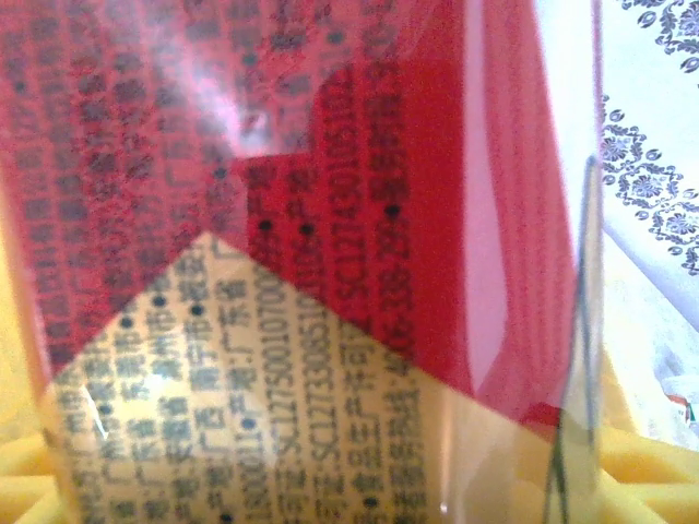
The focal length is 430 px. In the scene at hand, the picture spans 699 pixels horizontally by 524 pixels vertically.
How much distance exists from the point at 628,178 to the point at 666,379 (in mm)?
241

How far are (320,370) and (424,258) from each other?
19mm

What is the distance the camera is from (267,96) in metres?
0.051

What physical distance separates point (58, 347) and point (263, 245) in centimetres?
2.9

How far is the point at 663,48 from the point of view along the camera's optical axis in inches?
16.19

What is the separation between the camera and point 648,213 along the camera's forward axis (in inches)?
20.30

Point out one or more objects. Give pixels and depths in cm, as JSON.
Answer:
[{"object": "red-labelled bottle", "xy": [329, 164], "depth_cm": 5.1}]

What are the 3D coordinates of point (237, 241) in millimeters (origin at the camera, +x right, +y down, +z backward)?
(-13, -3, -52)

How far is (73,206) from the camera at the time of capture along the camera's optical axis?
0.051m

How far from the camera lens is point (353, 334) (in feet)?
0.176

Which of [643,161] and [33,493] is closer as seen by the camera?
[33,493]

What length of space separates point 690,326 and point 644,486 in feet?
2.085

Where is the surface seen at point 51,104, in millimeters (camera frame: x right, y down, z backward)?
(-34, -19, -50)

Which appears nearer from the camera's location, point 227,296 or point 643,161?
point 227,296

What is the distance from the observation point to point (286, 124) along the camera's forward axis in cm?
5.1

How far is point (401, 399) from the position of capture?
54mm

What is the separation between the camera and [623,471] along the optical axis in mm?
69

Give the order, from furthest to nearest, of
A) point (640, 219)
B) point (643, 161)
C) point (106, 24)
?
1. point (640, 219)
2. point (643, 161)
3. point (106, 24)
